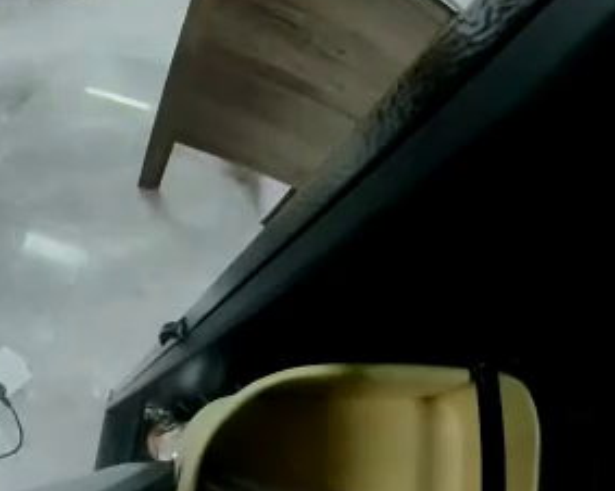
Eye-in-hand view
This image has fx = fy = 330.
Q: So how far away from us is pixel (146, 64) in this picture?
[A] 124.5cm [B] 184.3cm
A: [A] 124.5cm
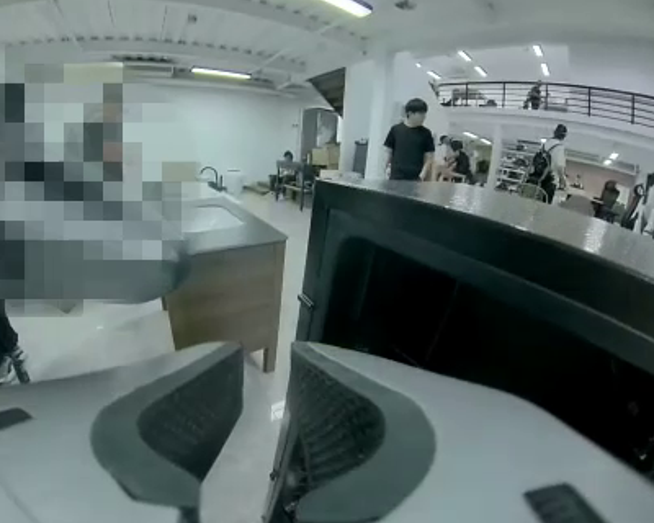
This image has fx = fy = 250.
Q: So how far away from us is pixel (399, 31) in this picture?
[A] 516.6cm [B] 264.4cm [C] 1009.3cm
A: [B] 264.4cm
